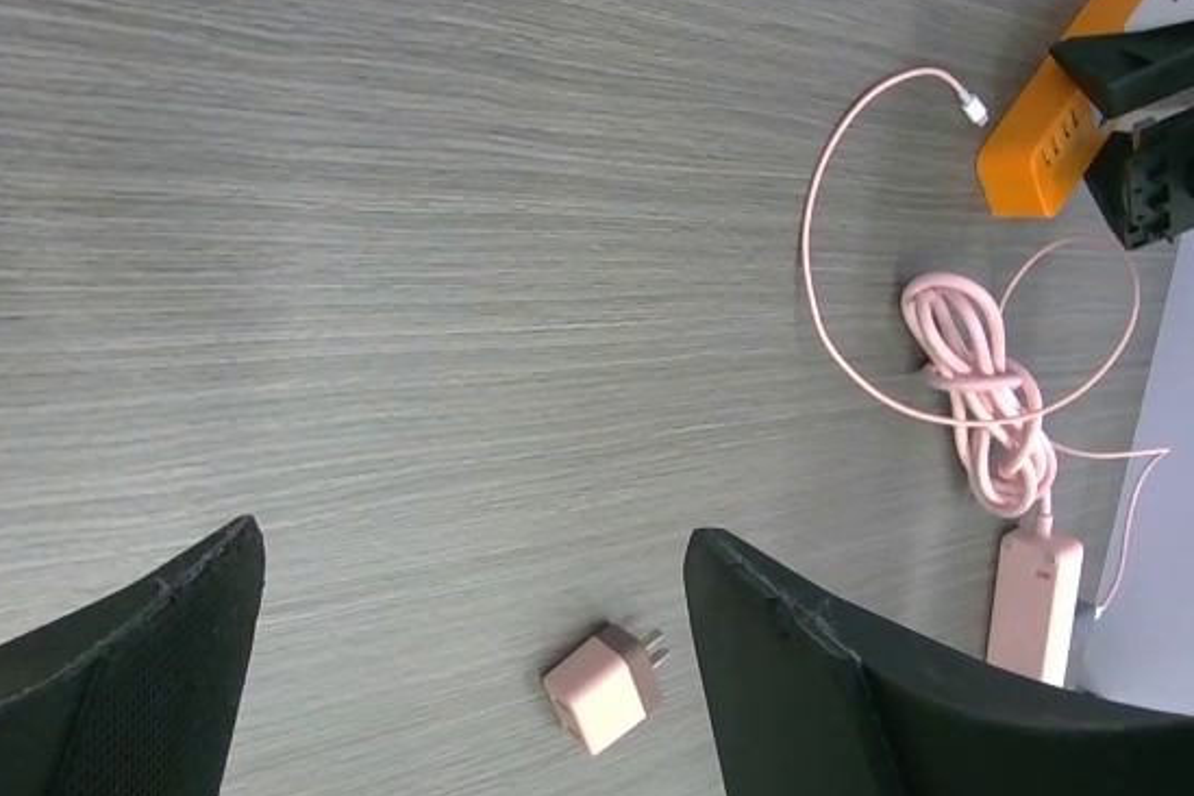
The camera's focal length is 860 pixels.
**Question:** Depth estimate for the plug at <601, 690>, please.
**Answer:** 0.378 m, roughly.

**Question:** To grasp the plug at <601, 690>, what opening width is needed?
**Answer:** Something like 0.045 m.

